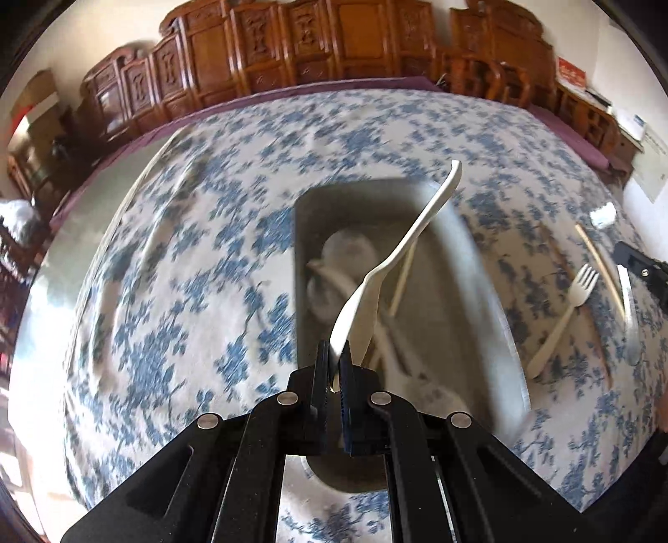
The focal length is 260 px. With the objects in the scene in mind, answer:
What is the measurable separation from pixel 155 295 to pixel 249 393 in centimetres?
15.3

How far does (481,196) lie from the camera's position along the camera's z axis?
258 millimetres

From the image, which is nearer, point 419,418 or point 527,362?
point 419,418

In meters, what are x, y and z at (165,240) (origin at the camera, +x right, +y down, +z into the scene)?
(-0.208, -0.054, 0.265)

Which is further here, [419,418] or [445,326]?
[445,326]

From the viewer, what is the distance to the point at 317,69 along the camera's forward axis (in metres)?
0.863

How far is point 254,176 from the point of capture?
0.309m

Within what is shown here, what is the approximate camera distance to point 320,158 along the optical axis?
1.033 feet

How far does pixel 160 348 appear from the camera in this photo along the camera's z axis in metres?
0.193

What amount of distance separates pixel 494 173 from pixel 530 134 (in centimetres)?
29.3

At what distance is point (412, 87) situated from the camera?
2.590 ft

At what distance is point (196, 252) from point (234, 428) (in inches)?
9.04

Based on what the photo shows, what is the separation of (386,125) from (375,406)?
1.400 feet

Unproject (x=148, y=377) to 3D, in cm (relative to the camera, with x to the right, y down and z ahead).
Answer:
(-17.0, 8.5, 17.8)

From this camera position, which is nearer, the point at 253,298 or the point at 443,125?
the point at 253,298

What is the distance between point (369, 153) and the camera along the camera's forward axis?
31.5cm

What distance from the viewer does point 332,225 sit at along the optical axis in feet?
0.734

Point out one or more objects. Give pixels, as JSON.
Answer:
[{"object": "cream spoon", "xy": [396, 258]}]
